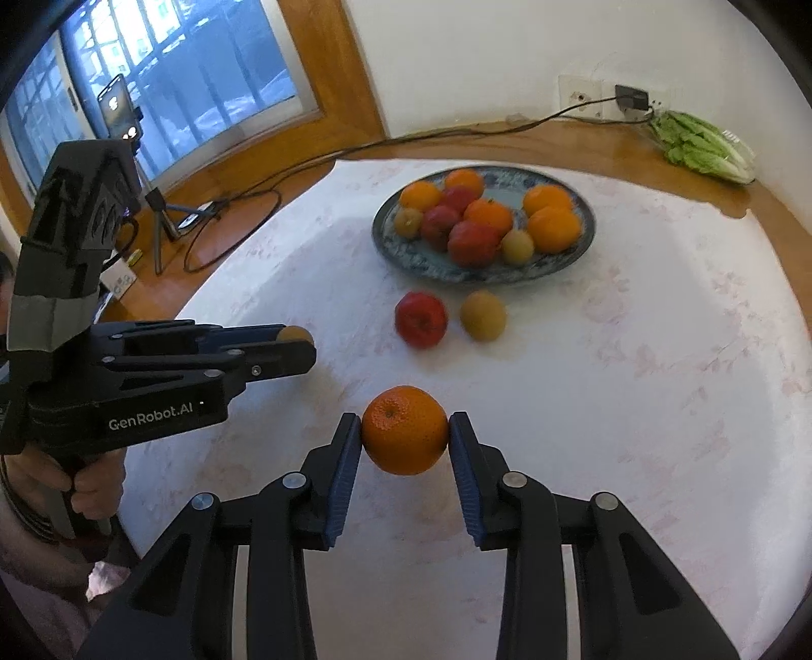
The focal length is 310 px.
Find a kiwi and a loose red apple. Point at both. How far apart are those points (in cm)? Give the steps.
Kiwi: pixel (483, 315), depth ≈ 16.4 cm
Loose red apple: pixel (421, 319), depth ≈ 16.5 cm
Gap across the image ≈ 3.3 cm
Depth gap = 16.5 - 16.4 = 0.1 cm
Distance = √(gap across the image² + depth gap²) = √(3.3² + 0.1²) = 3.3 cm
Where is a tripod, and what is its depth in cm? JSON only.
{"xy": [157, 203], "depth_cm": 38.7}
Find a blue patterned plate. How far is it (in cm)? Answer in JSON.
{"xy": [586, 239], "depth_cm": 18.2}
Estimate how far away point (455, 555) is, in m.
0.114
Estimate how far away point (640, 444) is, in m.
0.117
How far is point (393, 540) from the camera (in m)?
0.123
